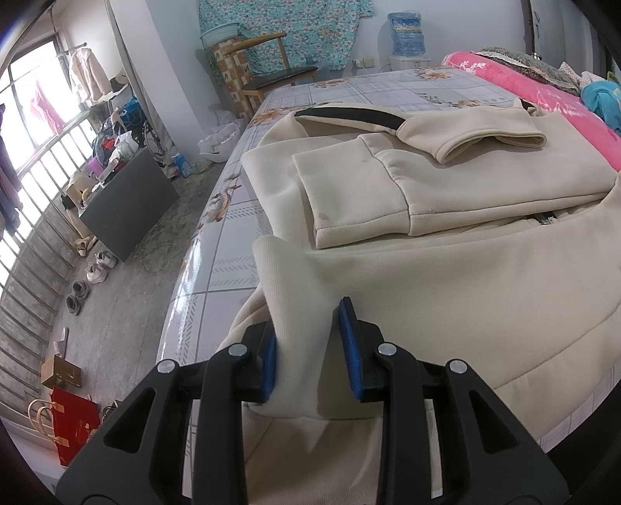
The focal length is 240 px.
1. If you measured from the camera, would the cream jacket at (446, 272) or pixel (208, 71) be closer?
The cream jacket at (446, 272).
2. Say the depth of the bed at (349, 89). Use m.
0.430 meters.
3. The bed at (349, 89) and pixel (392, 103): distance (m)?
0.151 meters.
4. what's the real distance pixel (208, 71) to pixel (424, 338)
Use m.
2.136 meters.
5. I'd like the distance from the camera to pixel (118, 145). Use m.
0.934 meters.
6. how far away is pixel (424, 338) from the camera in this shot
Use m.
0.103 meters.
